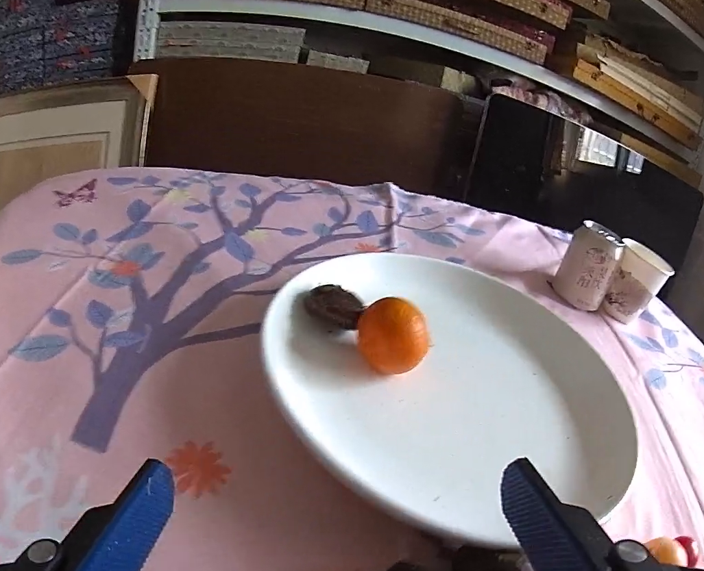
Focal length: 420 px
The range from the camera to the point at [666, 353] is 38.1 cm.
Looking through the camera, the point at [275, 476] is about 18.8 cm away.
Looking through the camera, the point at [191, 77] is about 95.1 cm away.
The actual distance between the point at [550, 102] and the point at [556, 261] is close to 85.8 cm.
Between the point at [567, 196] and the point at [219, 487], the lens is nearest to the point at [219, 487].
